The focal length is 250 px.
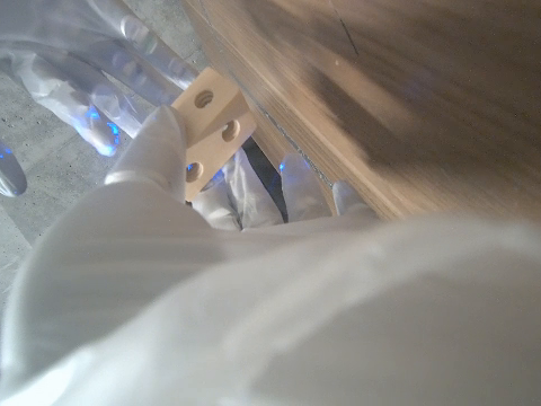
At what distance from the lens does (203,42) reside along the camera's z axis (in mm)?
606

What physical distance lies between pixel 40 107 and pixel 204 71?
0.714 metres

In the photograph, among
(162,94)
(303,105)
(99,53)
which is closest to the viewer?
(99,53)

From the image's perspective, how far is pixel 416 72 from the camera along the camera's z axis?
0.125 m

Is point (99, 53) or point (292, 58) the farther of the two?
point (292, 58)

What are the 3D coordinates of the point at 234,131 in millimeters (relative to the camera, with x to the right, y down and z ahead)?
(-20, -37, 144)

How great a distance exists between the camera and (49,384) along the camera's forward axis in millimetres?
43

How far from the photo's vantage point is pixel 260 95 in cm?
40.1

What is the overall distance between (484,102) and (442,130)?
2.6cm

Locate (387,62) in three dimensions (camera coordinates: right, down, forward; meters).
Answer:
(0.062, -0.069, 0.138)

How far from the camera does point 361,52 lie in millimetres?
151

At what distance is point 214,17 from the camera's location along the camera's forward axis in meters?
0.399

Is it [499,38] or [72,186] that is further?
[72,186]

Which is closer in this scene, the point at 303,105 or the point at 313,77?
the point at 313,77

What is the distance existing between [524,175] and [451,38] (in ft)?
0.193

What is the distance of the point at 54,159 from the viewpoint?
2.267 ft

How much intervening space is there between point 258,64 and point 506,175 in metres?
0.292

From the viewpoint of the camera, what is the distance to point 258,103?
1.451 ft

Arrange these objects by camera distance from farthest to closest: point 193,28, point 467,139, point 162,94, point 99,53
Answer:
1. point 193,28
2. point 162,94
3. point 99,53
4. point 467,139

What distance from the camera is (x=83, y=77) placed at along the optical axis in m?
0.180

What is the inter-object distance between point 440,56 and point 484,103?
0.025 meters

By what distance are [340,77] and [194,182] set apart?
124mm

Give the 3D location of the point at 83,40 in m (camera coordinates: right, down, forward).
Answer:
(-0.131, -0.105, 0.176)
